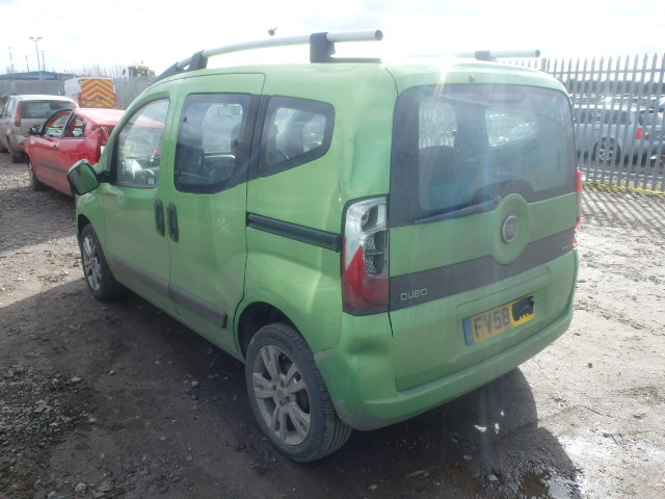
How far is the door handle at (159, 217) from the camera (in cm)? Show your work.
Opposite edges: (157, 199), (160, 235)
Real size ~ 19.4 cm
Apparent size = sqrt((160 - 157)**2 + (235 - 199)**2) = 36 px
Focal length ~ 540 px
Distance = focal length * real size / apparent size = 540 * 19.4 / 36 = 291.0 cm
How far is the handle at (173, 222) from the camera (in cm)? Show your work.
Opposite edges: (171, 203), (174, 241)
Real size ~ 19.8 cm
Apparent size = sqrt((174 - 171)**2 + (241 - 203)**2) = 38 px
Distance = focal length * real size / apparent size = 540 * 19.8 / 38 = 281.4 cm
